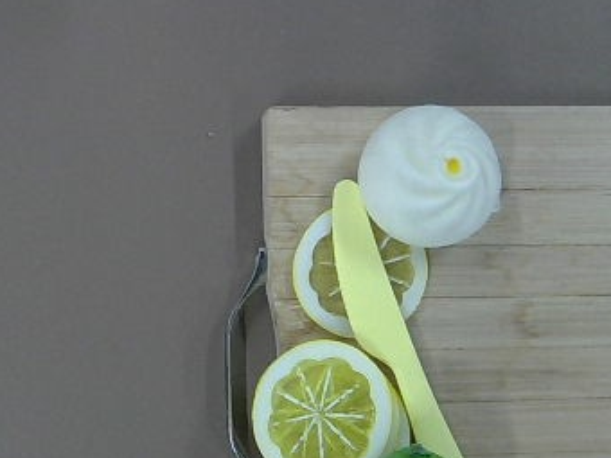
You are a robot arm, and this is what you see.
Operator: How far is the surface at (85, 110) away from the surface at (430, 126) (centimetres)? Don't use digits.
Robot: fifteen centimetres
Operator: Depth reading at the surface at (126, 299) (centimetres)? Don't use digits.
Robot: thirty-seven centimetres
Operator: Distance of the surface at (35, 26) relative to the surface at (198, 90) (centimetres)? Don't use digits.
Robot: eight centimetres
